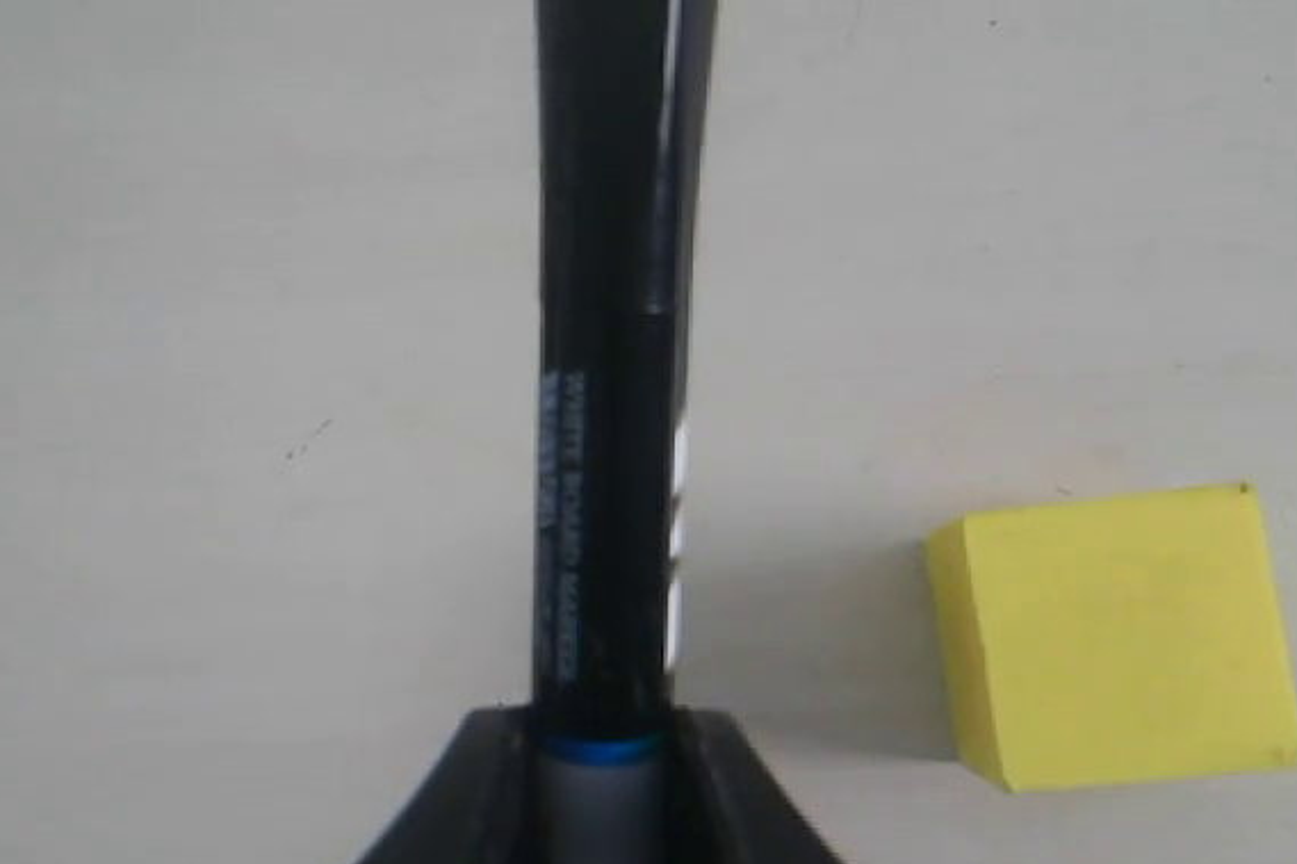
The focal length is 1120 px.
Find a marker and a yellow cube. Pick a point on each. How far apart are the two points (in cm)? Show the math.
Marker: pixel (607, 457), depth ≈ 10.0 cm
Yellow cube: pixel (1120, 637), depth ≈ 24.5 cm
Offset across the image ≈ 11.7 cm
Depth offset = 24.5 - 10.0 = 14.5 cm
Distance = √(offset across the image² + depth offset²) = √(11.7² + 14.5²) = 18.6 cm
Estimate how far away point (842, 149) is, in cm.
33.2
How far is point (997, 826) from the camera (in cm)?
29.9
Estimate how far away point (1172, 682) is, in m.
0.24
